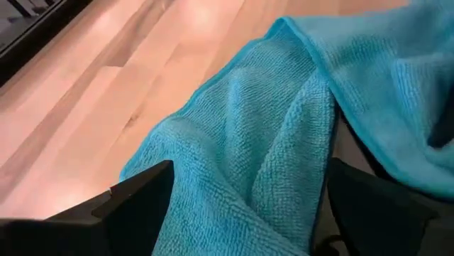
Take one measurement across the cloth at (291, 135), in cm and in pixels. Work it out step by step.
True span ≈ 16.5 cm
Endpoints: (135, 153), (436, 120)
Span in the image = √((436 - 135)² + (153 - 120)²) = 303 px
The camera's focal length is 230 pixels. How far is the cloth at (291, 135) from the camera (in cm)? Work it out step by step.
Distance = focal length · true span / span in the image = 230 · 16.5 / 303 = 12.5 cm
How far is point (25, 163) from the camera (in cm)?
18.1
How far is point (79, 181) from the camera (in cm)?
15.8
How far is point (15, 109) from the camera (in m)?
0.226
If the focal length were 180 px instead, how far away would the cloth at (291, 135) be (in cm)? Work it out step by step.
Distance = focal length · true span / span in the image = 180 · 16.5 / 303 = 9.8 cm
